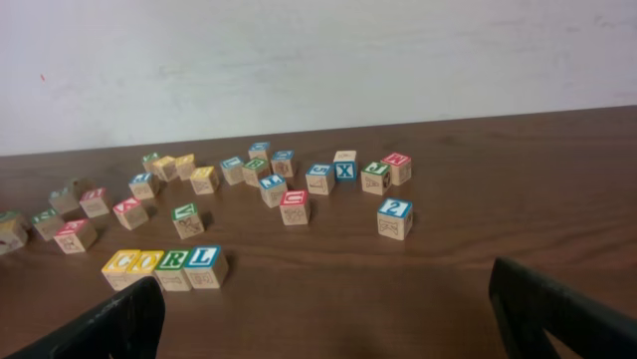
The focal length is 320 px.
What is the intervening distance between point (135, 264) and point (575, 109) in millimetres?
689

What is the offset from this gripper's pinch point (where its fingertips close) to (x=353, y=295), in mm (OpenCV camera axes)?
(35, 72, 199)

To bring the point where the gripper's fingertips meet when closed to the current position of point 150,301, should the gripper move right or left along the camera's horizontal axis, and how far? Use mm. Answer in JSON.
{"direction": "left", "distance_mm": 46}

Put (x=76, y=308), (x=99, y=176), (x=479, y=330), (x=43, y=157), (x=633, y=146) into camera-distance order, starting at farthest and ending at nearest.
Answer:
(x=43, y=157) > (x=99, y=176) > (x=633, y=146) > (x=76, y=308) > (x=479, y=330)

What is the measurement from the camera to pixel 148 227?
1.419 feet

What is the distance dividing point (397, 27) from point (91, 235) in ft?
1.778

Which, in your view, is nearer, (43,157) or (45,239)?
(45,239)

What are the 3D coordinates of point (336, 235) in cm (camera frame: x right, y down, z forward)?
(2.4, 6.5, 36.5)

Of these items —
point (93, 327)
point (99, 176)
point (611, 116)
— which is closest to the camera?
point (93, 327)

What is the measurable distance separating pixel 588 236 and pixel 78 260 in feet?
1.854

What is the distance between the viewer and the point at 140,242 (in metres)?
0.407

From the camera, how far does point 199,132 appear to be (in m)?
0.677

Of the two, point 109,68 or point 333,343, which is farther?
point 109,68

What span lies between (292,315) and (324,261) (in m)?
0.067

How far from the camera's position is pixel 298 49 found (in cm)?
56.0

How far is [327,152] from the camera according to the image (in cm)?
54.6

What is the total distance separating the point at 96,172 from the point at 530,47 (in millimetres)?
798

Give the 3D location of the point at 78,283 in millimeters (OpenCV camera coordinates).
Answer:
(-267, 119, 360)

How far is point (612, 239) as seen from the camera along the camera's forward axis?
302 millimetres

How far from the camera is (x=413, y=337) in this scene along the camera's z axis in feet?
0.824

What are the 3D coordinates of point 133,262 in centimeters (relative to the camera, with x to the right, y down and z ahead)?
(-18.7, 8.7, 33.1)

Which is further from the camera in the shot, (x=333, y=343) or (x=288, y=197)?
(x=288, y=197)

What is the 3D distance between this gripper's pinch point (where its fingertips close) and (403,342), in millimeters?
193

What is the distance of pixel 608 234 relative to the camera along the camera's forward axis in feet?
1.007

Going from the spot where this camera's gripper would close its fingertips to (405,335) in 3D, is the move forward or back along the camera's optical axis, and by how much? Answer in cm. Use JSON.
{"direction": "forward", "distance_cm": 15.9}

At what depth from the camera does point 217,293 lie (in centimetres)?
31.8

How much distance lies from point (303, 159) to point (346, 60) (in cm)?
18.8
